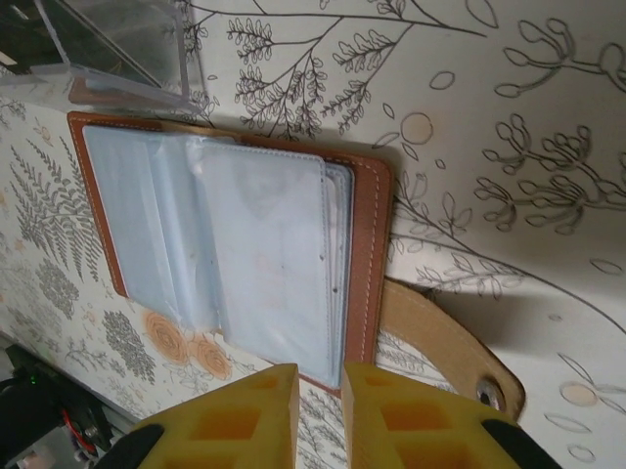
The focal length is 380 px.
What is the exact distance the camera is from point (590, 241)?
0.093m

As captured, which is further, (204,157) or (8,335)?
(8,335)

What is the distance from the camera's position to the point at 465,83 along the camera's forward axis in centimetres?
9.5

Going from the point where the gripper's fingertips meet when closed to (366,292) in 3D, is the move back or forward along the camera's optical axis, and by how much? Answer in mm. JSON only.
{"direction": "forward", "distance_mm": 37}

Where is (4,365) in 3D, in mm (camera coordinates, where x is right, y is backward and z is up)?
(-407, -494, -172)

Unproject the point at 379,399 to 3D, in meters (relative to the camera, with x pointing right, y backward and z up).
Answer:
(0.012, -0.071, -0.031)

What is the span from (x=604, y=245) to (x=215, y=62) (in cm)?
13.1

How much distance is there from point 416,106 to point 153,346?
230mm

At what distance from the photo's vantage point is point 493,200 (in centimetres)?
10.2

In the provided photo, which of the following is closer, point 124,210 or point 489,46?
point 489,46

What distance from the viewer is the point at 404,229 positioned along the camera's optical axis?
120 mm

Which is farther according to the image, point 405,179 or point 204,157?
point 204,157

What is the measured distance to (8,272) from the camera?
36.7cm

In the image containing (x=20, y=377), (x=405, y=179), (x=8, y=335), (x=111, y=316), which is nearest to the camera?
(x=405, y=179)

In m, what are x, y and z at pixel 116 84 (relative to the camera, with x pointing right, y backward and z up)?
(-0.062, -0.118, 0.047)

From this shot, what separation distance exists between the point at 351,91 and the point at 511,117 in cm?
4.4

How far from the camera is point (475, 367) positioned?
107 mm

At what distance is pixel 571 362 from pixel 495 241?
41 millimetres

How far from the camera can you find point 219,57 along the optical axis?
0.133 m

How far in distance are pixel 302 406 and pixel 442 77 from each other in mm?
159

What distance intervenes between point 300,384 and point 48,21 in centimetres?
16.3

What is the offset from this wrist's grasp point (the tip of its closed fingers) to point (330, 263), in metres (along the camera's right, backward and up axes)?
(0.004, -0.036, 0.026)

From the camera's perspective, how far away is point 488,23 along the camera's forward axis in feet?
0.287

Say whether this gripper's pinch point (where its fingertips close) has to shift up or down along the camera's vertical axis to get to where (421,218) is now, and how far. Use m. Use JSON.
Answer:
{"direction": "up", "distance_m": 0.040}

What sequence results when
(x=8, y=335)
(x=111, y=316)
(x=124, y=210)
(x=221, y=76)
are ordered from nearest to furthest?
(x=221, y=76) → (x=124, y=210) → (x=111, y=316) → (x=8, y=335)

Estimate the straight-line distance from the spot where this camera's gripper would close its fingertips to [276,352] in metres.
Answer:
0.071

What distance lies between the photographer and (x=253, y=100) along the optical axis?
13.2cm
